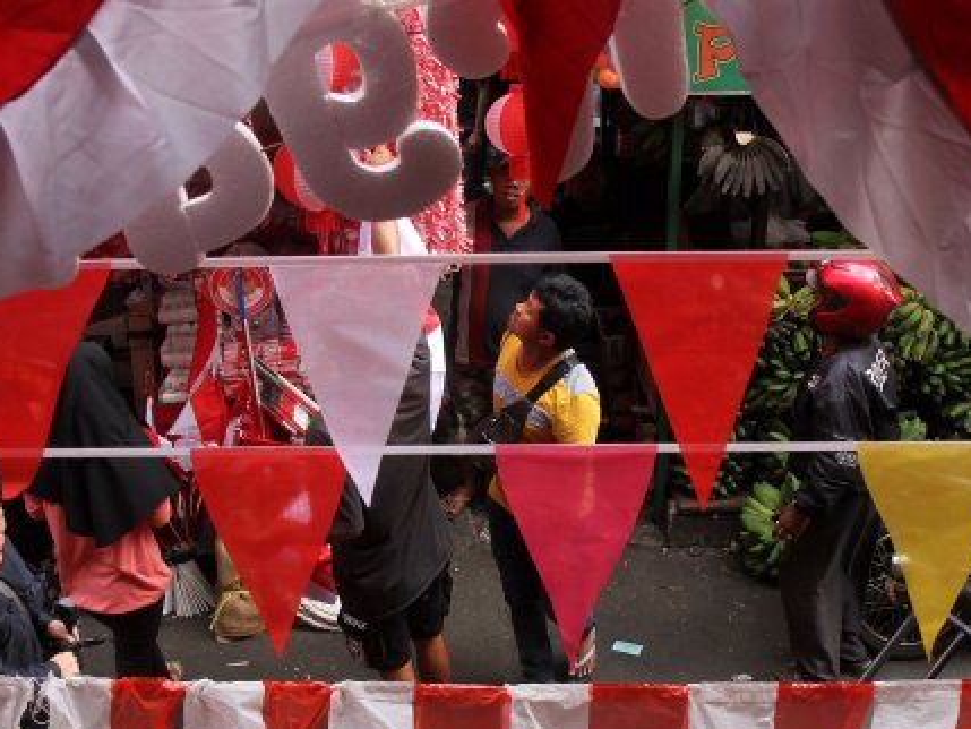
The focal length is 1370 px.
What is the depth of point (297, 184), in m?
4.266
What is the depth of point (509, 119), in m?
4.219
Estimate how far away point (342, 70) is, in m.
2.965
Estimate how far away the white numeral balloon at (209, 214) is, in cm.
221.1
